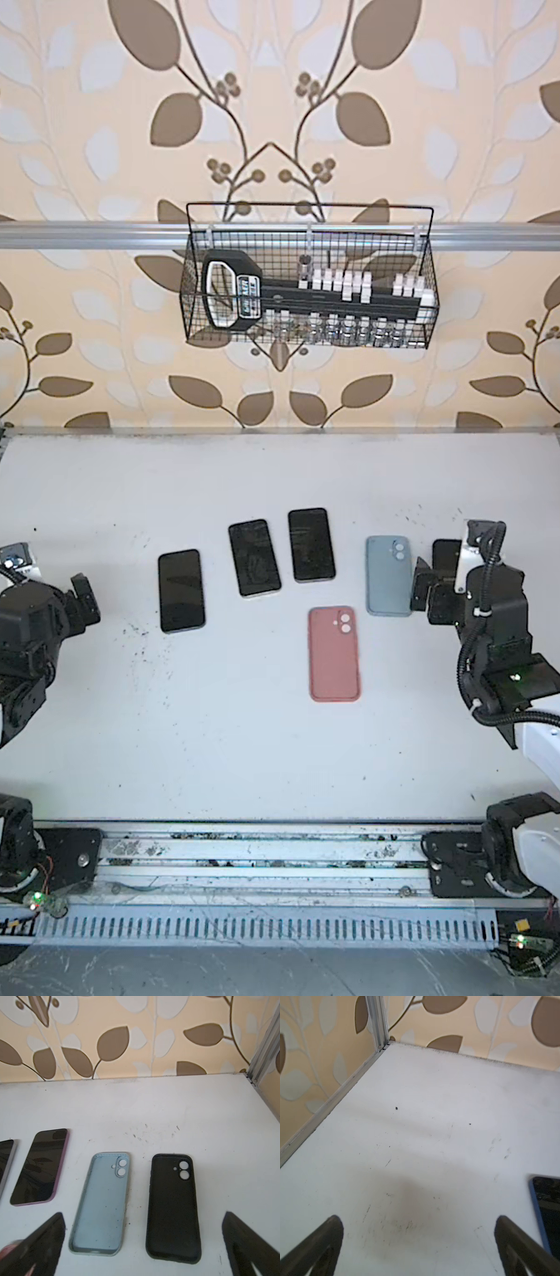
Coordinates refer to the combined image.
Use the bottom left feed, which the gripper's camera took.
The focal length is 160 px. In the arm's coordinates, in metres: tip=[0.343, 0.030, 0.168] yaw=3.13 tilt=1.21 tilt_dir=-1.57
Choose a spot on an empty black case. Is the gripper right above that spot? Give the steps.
Empty black case: pixel (173, 1206)
Spot straight below the gripper: (146, 1257)
Offset right in the image ≈ 0.043 m
Offset up in the image ≈ 0.059 m
Image right, in the arm's axes = (cos(yaw), sin(yaw)) = (cos(3.13), sin(3.13)) = (-1.000, 0.012)
Image up, in the arm's axes = (-sin(yaw), cos(yaw)) = (-0.012, -1.000)
Move = offset right · image right + offset up · image up = 0.043 · (-1.000, 0.012) + 0.059 · (-0.012, -1.000) = (-0.044, -0.058) m
Target = tip + move = (0.343, 0.030) + (-0.044, -0.058) = (0.299, -0.028) m
Distance to move = √((-0.044)² + (-0.058)²) = 0.073 m
Lined up (within 0.02 m)? 0.073 ≥ 0.02, so no
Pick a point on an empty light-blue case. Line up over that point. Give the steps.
Empty light-blue case: pixel (105, 1204)
Spot straight below the gripper: (146, 1257)
Offset right in the image ≈ -0.065 m
Offset up in the image ≈ 0.065 m
Image right, in the arm's axes = (cos(yaw), sin(yaw)) = (cos(3.13), sin(3.13)) = (-1.000, 0.012)
Image up, in the arm's axes = (-sin(yaw), cos(yaw)) = (-0.012, -1.000)
Move = offset right · image right + offset up · image up = -0.065 · (-1.000, 0.012) + 0.065 · (-0.012, -1.000) = (0.064, -0.066) m
Target = tip + move = (0.343, 0.030) + (0.064, -0.066) = (0.407, -0.036) m
Distance to move = √(0.064² + (-0.066)²) = 0.092 m
Lined up already (within 0.02 m)? 0.092 ≥ 0.02, so no
